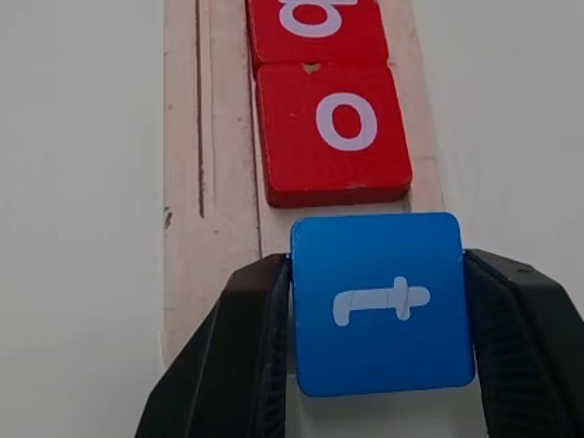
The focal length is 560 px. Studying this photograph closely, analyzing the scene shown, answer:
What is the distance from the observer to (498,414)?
0.08m

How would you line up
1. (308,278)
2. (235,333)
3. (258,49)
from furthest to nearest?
(258,49), (308,278), (235,333)

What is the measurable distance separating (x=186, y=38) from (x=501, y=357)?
0.312 feet

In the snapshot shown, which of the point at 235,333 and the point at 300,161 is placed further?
the point at 300,161

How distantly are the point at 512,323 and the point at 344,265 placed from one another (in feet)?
0.10

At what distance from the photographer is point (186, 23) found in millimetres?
129

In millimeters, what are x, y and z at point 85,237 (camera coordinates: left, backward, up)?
(42, -116, -4)

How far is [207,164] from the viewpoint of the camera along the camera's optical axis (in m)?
0.12

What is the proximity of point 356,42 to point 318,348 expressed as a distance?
0.07 m

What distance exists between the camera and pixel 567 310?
0.235 feet

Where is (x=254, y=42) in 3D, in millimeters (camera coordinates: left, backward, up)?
(8, -123, 39)

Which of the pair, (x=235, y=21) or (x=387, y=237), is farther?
(x=235, y=21)

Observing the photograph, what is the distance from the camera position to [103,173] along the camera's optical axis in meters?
0.12

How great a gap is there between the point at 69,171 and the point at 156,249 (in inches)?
1.01

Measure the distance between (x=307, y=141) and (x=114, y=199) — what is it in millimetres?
42

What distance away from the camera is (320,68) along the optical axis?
0.12m

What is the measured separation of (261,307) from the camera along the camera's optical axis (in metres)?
0.08

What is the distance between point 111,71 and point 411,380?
9.4 cm

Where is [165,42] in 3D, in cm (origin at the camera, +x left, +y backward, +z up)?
(2.9, -12.7, 4.0)

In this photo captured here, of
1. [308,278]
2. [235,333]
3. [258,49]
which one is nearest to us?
[235,333]

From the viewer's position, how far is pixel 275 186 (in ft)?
0.36

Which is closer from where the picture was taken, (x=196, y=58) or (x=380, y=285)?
(x=380, y=285)

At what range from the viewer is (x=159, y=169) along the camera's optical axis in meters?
0.12
